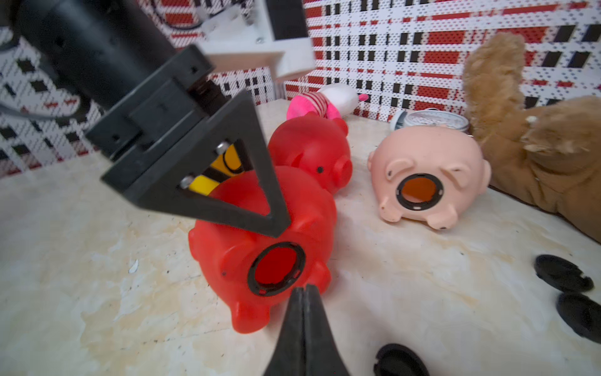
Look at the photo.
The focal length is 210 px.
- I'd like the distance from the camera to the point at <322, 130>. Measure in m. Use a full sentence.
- The point at <322, 130> appears at a camera distance of 0.251 m.
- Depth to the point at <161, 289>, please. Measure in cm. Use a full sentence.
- In camera coordinates, the point at <161, 289> has a depth of 20.2 cm.
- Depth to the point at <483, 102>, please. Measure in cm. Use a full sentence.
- Looking through the camera, the point at <483, 102> is about 28.9 cm away.
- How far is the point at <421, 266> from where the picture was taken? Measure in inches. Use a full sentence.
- Relative to the camera, the point at <421, 266> sits at a depth of 8.3 in.
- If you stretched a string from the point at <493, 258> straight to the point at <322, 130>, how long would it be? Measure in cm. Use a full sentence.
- The vector from the point at <493, 258> to the point at <322, 130> has a length of 22.0 cm.
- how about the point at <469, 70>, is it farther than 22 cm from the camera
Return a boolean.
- true
